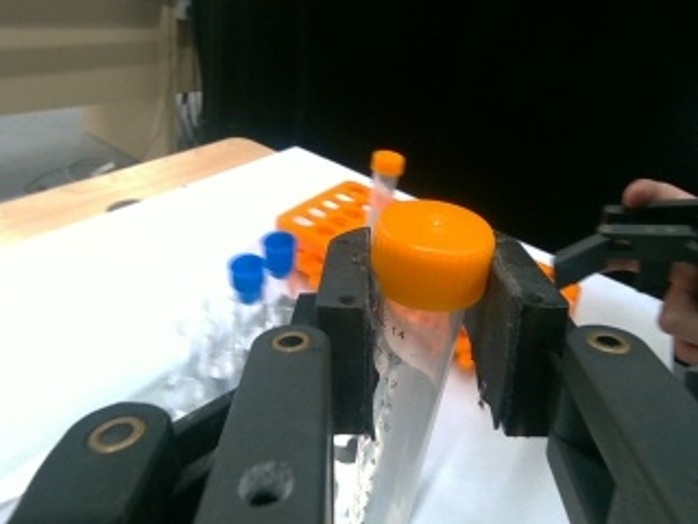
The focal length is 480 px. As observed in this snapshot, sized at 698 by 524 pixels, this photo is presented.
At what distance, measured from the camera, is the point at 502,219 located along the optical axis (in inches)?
46.02

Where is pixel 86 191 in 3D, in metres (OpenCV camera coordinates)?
(-0.278, -0.075, 0.512)

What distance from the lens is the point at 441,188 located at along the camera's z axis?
1.241 meters

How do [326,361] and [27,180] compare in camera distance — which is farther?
[27,180]

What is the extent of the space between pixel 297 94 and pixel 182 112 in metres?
0.641

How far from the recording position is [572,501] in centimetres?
7.0

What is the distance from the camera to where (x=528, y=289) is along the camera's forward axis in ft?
0.263

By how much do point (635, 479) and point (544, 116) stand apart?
1.118 meters

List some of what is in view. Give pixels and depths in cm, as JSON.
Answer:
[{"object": "orange cap", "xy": [432, 254], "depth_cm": 8.5}]

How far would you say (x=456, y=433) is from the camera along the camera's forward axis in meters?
0.307

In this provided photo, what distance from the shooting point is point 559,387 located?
0.243ft

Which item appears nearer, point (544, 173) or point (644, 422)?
point (644, 422)

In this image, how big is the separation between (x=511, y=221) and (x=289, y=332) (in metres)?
1.161

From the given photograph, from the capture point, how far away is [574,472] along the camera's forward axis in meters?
0.070

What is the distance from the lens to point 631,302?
0.466m

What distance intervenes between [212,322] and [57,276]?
0.406 ft

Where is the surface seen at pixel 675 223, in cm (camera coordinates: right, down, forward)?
(19.7, -2.3, 27.6)

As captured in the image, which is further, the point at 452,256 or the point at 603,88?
the point at 603,88
